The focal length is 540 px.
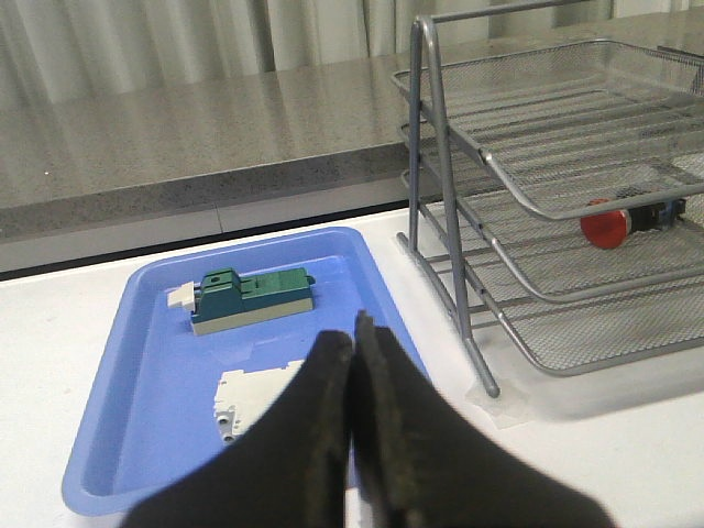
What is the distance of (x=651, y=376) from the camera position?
43.3cm

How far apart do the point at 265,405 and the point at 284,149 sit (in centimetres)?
40.7

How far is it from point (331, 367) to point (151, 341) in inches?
19.60

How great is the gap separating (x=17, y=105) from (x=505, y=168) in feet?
3.96

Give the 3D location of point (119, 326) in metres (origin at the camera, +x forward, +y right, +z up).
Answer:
(0.531, -0.228, -0.085)

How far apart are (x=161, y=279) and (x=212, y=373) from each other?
174mm

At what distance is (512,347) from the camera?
1.583 ft

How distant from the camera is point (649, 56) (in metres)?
0.56

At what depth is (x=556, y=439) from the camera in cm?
39.2

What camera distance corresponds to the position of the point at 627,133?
0.48 metres

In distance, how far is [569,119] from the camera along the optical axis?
1.670ft

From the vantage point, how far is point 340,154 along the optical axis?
0.69m

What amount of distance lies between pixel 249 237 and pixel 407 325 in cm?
29.4

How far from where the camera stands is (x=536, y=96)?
579mm

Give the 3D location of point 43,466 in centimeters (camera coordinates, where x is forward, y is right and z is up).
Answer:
(42.6, -24.2, -17.8)

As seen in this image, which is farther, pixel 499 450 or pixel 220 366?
pixel 220 366

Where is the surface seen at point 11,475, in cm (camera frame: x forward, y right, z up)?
(42.1, -26.5, -18.4)

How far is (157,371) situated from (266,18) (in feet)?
2.86

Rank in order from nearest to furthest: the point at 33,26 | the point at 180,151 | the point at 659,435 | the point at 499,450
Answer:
the point at 499,450 → the point at 659,435 → the point at 180,151 → the point at 33,26

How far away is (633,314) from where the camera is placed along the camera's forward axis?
459 mm

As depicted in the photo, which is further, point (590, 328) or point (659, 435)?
point (590, 328)

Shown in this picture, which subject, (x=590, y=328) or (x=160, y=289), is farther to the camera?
(x=160, y=289)

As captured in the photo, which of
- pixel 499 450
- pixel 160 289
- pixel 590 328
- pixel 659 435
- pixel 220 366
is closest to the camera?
pixel 499 450
